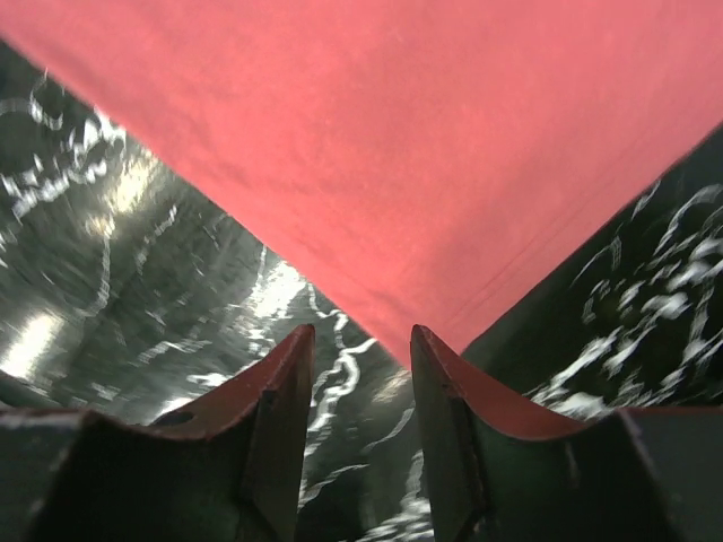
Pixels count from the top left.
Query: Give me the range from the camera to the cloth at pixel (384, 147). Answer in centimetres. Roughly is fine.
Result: 22
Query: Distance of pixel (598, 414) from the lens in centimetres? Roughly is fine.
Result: 27
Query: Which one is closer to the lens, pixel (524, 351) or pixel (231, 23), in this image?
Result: pixel (231, 23)
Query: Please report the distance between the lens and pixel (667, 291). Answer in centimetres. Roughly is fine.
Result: 25
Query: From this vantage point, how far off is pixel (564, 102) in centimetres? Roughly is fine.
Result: 21
